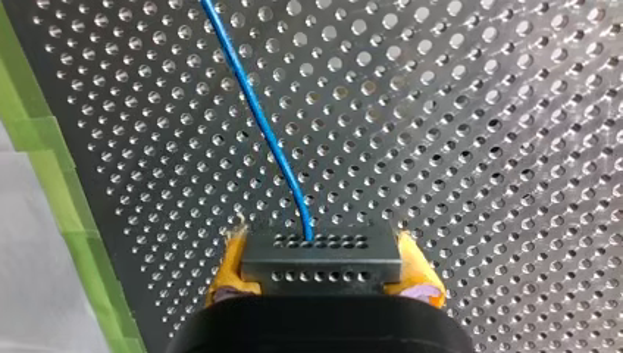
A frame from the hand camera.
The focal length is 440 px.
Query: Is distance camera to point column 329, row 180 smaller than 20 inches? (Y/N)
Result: Y
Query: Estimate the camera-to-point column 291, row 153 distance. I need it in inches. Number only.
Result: 13.3
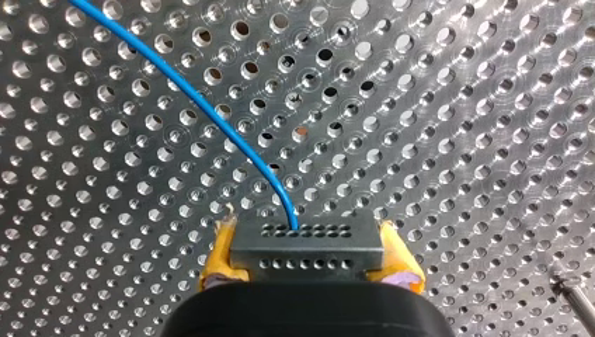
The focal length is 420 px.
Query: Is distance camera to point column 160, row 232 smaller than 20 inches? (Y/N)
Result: Y
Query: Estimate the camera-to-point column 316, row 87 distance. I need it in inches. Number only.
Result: 8.9
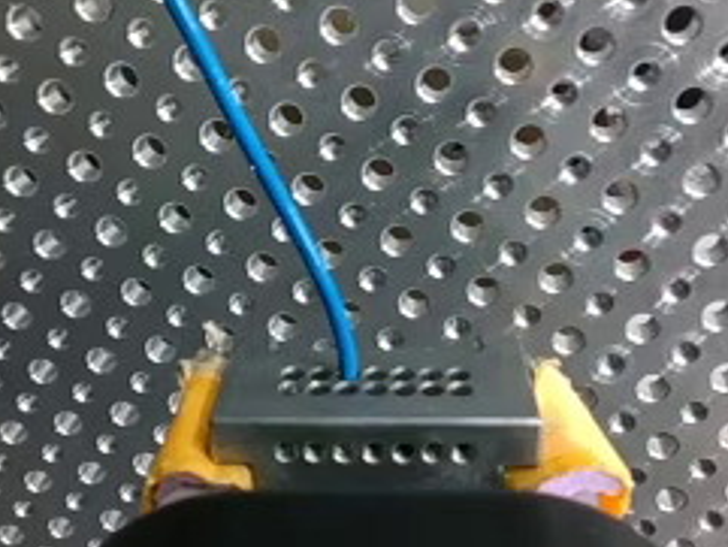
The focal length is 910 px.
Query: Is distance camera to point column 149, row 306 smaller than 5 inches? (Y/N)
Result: N
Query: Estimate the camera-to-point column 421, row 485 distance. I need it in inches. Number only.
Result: 4.4
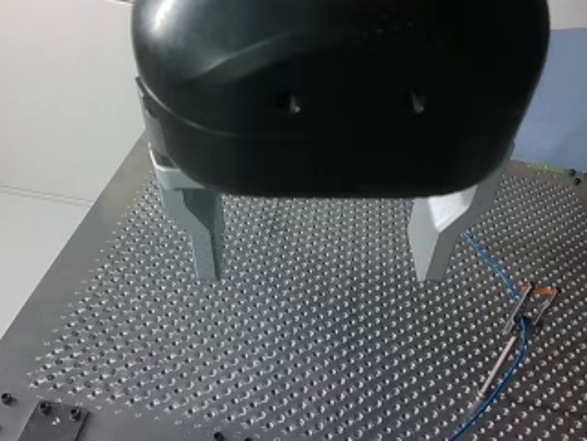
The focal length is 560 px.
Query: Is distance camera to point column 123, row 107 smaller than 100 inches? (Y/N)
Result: Y
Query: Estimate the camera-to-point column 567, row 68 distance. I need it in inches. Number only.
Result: 38.7
